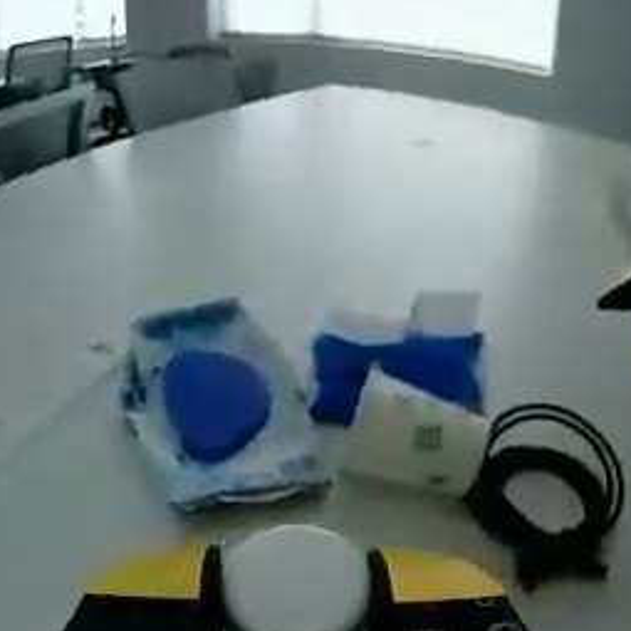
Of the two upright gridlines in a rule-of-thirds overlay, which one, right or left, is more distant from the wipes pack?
right
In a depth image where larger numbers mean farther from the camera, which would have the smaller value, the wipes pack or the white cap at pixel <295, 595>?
the white cap
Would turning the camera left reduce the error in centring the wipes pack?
yes
